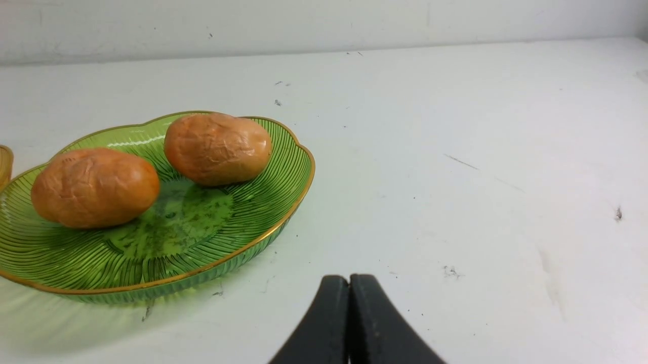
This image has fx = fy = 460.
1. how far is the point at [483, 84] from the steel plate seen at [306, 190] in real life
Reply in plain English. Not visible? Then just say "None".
None
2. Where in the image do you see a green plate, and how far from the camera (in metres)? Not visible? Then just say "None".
[228, 258], 0.294 m
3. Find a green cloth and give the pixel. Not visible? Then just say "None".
None
